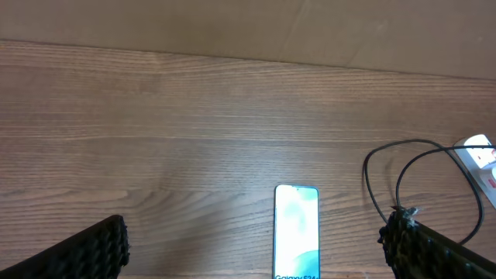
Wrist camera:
Operator: How far is the phone at (297,254) beyond where the jaws currently end, along the gripper axis? Answer in millimetres.
Robot: Looks like 211 mm.
Operator: the move, not forward, that aims the claw at the phone at (297,254)? Answer in millimetres.
Robot: I'd say 78 mm right and 271 mm down.
